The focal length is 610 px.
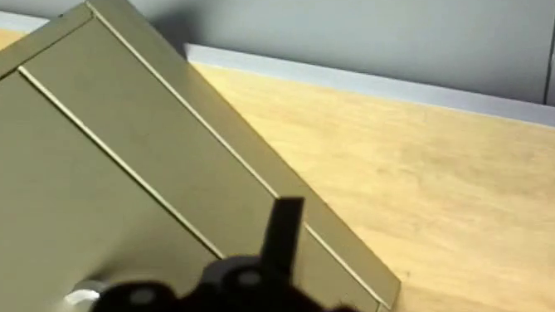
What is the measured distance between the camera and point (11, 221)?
0.396 metres

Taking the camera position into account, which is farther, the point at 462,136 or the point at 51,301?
the point at 462,136

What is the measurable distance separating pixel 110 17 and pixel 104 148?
12.1cm

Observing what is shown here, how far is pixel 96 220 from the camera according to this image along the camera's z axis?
43.1 centimetres

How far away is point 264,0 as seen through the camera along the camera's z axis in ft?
2.281

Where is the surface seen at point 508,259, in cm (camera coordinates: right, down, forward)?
(20.9, 9.4, 53.2)

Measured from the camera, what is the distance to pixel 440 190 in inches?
20.22

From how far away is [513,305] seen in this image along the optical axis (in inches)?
22.31

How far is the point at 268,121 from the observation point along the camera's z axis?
546mm

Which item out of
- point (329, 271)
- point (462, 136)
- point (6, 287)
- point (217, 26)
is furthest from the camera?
point (217, 26)

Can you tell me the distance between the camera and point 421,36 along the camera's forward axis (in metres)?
0.610

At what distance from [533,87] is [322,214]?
22.6 centimetres

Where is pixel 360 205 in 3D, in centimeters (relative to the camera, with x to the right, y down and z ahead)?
(7.8, 4.6, 56.3)

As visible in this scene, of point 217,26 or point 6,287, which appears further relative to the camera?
point 217,26

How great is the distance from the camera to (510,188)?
1.590 feet

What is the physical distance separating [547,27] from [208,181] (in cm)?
38.9

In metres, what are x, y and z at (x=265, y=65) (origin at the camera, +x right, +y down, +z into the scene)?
(-0.009, -0.077, 0.526)

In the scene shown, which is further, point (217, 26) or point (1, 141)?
point (217, 26)

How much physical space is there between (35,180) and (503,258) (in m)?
0.388

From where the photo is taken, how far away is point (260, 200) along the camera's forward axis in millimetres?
534

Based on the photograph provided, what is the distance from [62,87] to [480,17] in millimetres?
428

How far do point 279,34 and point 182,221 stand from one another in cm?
24.1

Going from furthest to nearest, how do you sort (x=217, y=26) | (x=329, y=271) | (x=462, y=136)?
(x=217, y=26)
(x=329, y=271)
(x=462, y=136)
